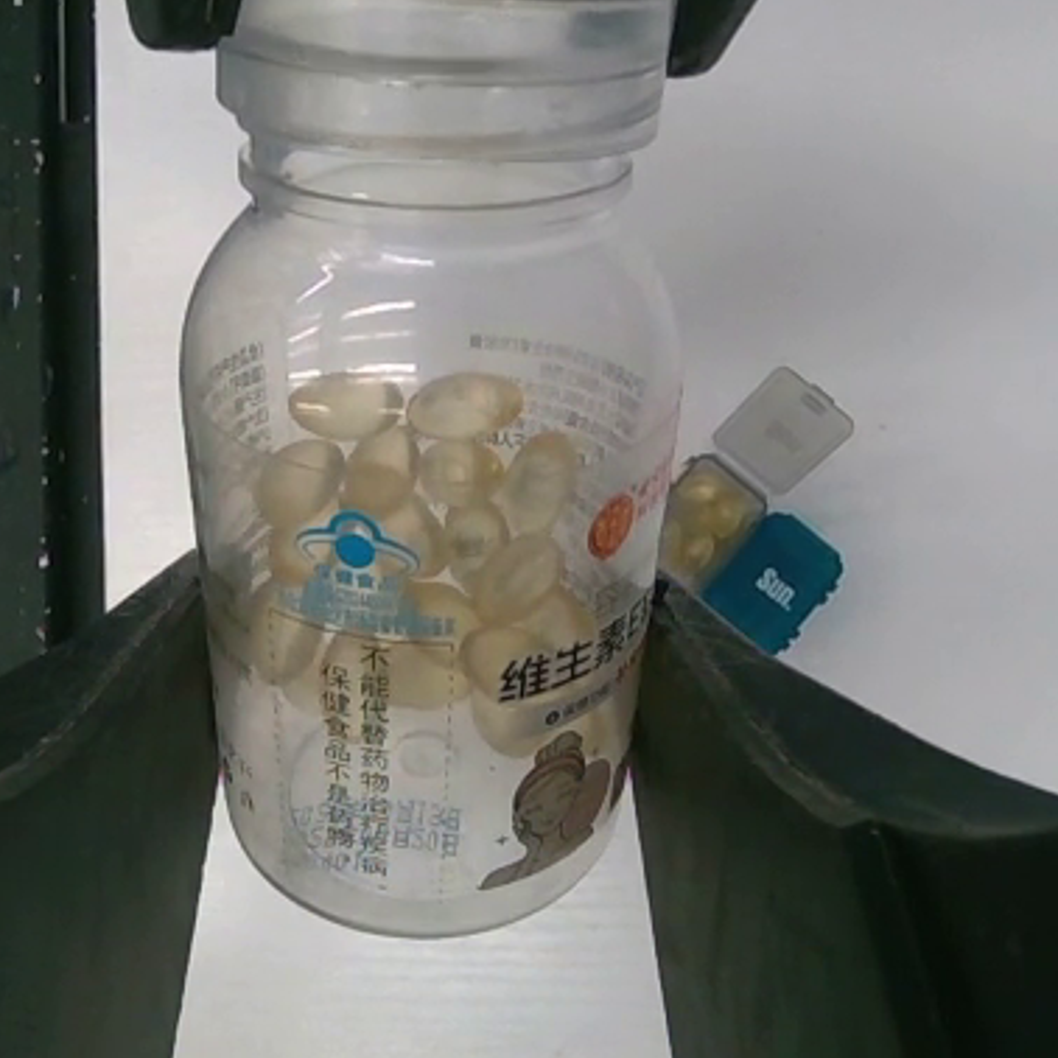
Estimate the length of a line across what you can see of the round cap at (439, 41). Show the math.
Actual size ~ 3.6 cm
Endpoints: (239, 20), (665, 66)
Apparent size = sqrt((665 - 239)**2 + (66 - 20)**2) = 428 px
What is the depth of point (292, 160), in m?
0.092
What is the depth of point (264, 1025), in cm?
34.6
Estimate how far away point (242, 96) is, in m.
0.093
